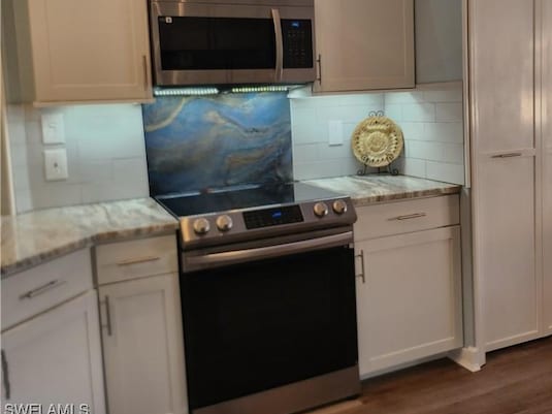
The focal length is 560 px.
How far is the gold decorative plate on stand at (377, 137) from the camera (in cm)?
300.6
